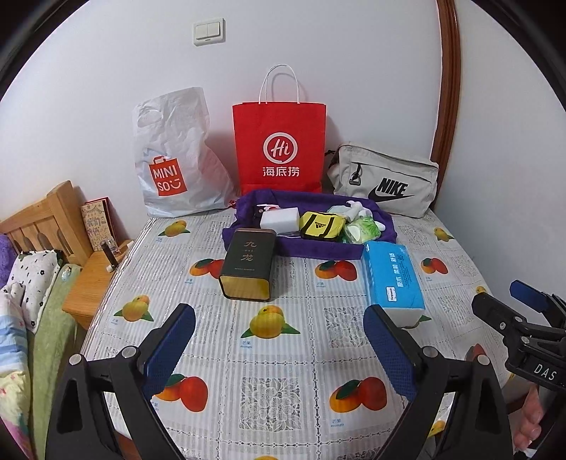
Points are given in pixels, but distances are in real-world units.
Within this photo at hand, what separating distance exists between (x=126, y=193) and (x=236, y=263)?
0.62 meters

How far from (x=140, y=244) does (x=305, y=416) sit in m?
0.49

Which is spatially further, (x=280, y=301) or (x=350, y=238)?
(x=350, y=238)

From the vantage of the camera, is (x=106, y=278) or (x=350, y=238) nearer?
(x=350, y=238)

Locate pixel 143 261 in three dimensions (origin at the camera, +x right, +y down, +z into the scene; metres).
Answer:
(-0.303, 0.035, 0.415)

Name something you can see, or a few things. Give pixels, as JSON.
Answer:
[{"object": "double light switch", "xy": [209, 31]}]

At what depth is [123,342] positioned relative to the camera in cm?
26.7

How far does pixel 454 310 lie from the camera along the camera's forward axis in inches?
12.30

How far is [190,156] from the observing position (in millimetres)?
421

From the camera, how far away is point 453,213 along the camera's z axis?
60.7 centimetres

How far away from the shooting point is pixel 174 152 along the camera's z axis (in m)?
0.41

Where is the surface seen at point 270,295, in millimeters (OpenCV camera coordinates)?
(-15, 81, 347)

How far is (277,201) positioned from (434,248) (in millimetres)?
444

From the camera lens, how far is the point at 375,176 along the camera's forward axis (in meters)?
0.53

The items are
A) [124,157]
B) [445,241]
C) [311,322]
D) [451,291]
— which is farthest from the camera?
[124,157]

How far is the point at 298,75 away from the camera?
0.47m

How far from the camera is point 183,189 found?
46.6 centimetres

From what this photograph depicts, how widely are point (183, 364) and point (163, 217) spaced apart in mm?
417
